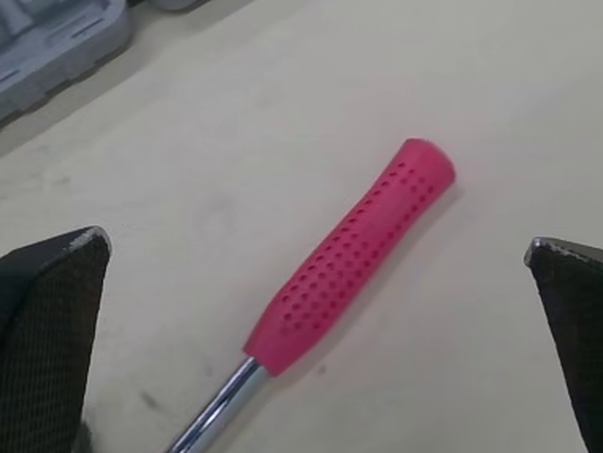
Of the pair the spot at pixel [372, 220] and the spot at pixel [3, 183], the one farther out is the spot at pixel [3, 183].
Measured from the camera, the hammer at pixel [284, 325] is 21.4 centimeters away.
The spot at pixel [256, 142] appears at a camera distance of 25.6 centimeters.
The depth of the spot at pixel [222, 371] is 22.3 centimeters.
The depth of the spot at pixel [78, 312] is 8.7 centimeters.
The spot at pixel [62, 64] lies at roughly 26.0 centimeters from the camera.
The z-distance from the camera to the spot at pixel [38, 8] is 27.7 centimeters.
